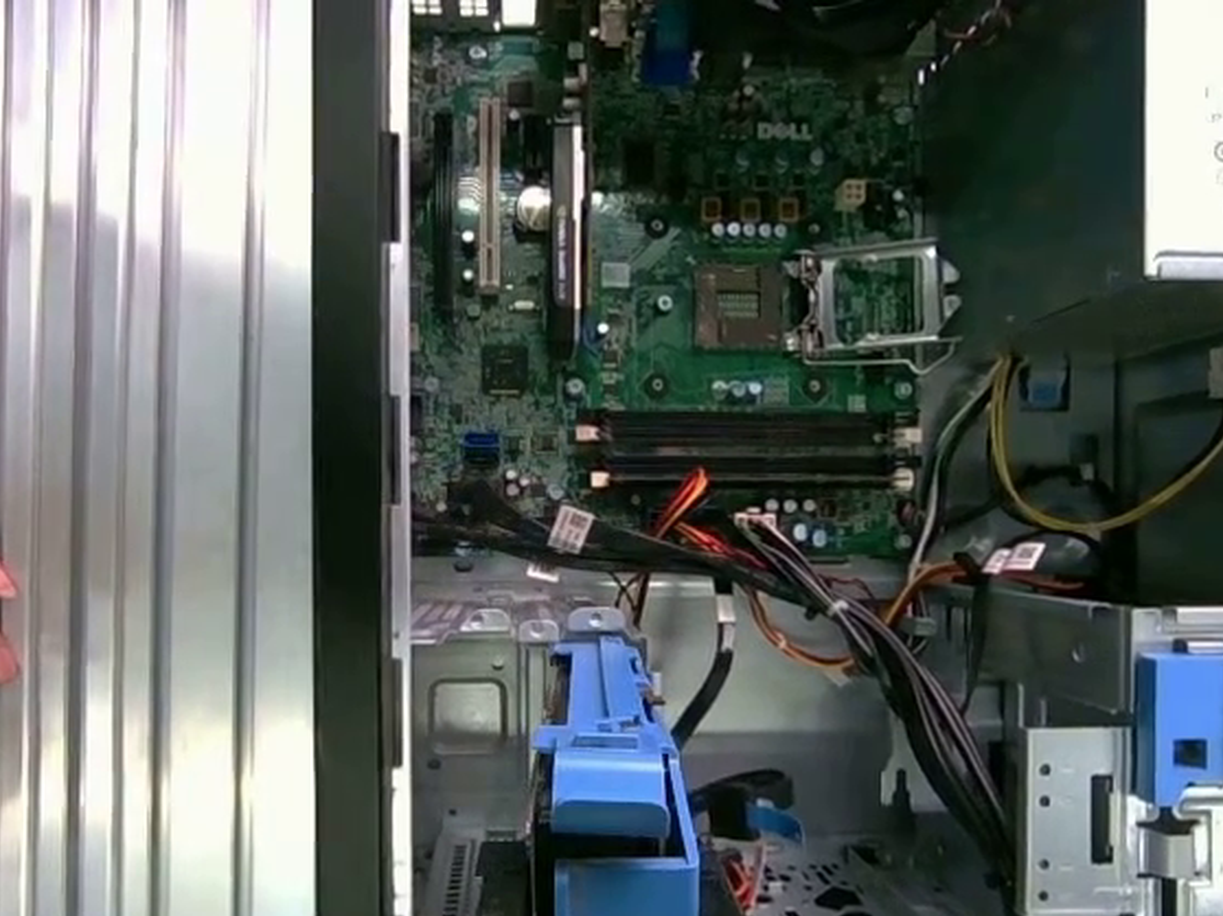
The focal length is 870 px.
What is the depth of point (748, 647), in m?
0.43
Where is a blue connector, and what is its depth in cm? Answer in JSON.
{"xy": [623, 903], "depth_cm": 12.5}
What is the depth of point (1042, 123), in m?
0.33
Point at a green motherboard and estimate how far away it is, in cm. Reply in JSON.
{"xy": [711, 180], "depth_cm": 40.5}
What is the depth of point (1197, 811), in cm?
27.1
